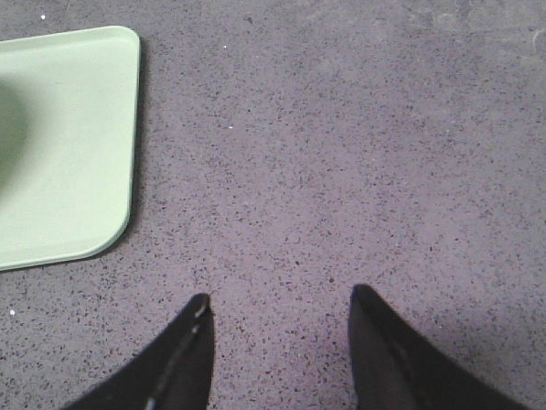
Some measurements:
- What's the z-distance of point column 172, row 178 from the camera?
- Approximately 37.0 centimeters.
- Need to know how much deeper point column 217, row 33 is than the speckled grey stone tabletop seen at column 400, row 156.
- Approximately 10.7 centimeters.
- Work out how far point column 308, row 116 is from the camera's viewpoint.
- Approximately 39.4 centimeters.
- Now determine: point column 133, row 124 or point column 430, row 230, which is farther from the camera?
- Point column 133, row 124.
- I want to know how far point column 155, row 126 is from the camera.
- Approximately 40.3 centimeters.
